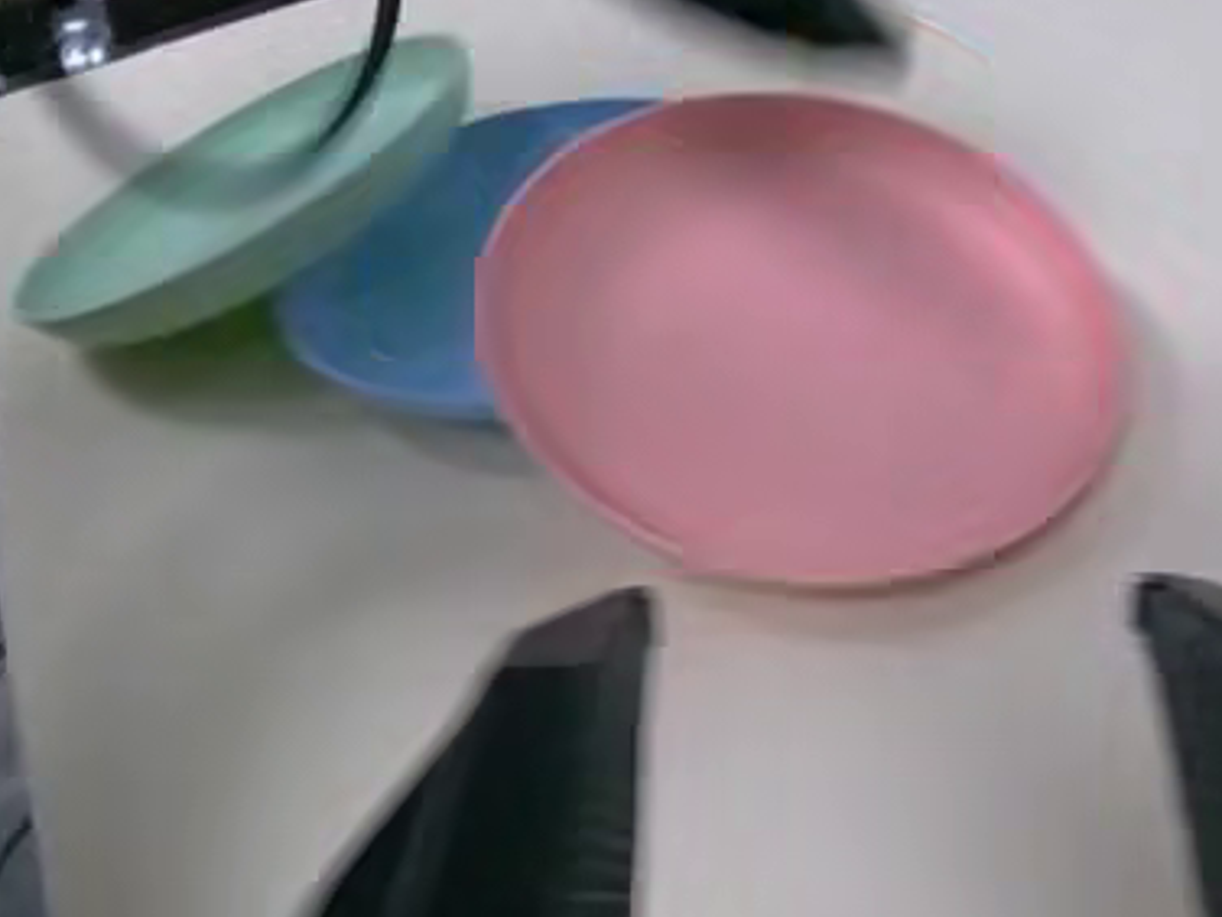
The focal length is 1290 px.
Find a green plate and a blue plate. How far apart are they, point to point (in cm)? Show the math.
Green plate: pixel (89, 291), depth ≈ 43.0 cm
Blue plate: pixel (378, 320), depth ≈ 40.8 cm
Offset across the image ≈ 10.6 cm
Depth offset = 43.0 - 40.8 = 2.2 cm
Total distance = √(offset across the image² + depth offset²) = √(10.6² + 2.2²) = 10.8 cm
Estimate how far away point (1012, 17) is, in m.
0.532
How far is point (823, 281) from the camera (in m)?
0.401
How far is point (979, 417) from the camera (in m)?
0.364
